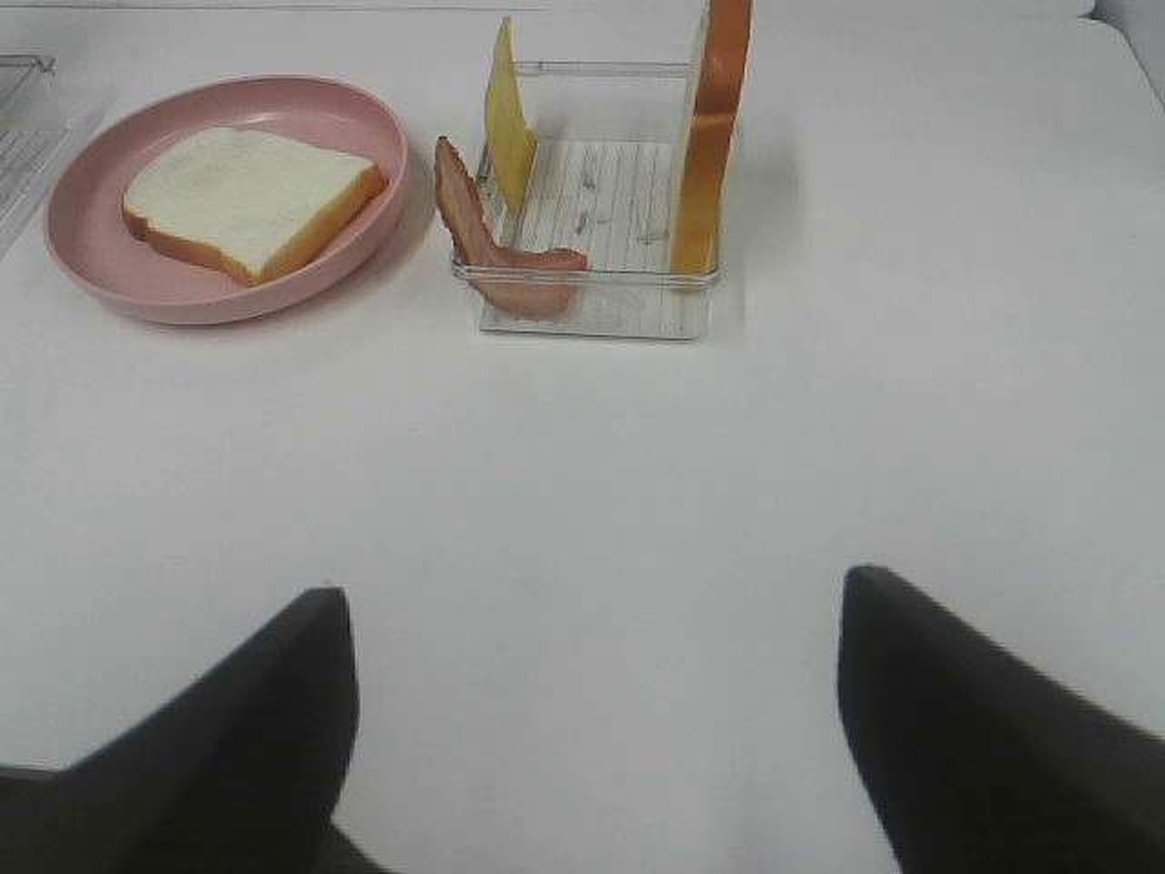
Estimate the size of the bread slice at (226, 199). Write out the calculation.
Actual size: about 13.0 cm
Opposite edges: (135, 174), (339, 230)
Size in the image = sqrt((339 - 135)^2 + (230 - 174)^2) = 212 px
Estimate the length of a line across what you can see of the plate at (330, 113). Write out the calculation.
Actual size: about 20.1 cm
Opposite edges: (56, 259), (406, 142)
Size in the image = sqrt((406 - 56)^2 + (259 - 142)^2) = 369 px
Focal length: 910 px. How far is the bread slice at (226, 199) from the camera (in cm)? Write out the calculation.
Distance = focal length * actual size / size in the image = 910 * 13.0 / 212 = 55.8 cm
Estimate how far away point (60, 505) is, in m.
0.423
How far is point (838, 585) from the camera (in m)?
0.379
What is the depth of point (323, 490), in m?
0.422
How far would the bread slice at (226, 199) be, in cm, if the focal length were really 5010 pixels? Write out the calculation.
Distance = focal length * actual size / size in the image = 5010 * 13.0 / 212 = 307.2 cm
